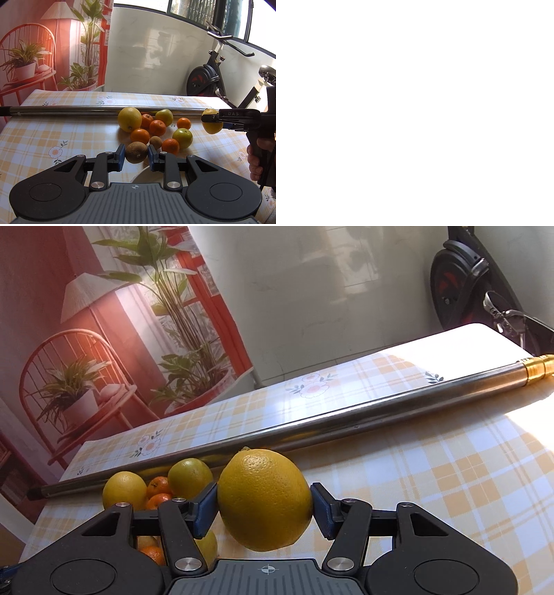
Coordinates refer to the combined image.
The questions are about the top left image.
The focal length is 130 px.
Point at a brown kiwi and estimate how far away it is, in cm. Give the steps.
Pixel: (136, 152)
Endpoints: (136, 141), (136, 163)
Size in pixels = 163 − 141 = 22 px
True size ≈ 2.5 cm
Depth = focal length × true size / size in pixels = 130 × 2.5 / 22 = 14.8 cm
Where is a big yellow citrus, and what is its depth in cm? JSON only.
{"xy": [129, 119], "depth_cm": 26.7}
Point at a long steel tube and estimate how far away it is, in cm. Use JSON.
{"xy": [68, 110], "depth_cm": 29.9}
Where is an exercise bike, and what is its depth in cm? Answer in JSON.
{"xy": [207, 80], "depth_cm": 111.8}
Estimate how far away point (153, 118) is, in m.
0.344
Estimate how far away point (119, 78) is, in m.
1.374
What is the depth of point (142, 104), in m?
0.417
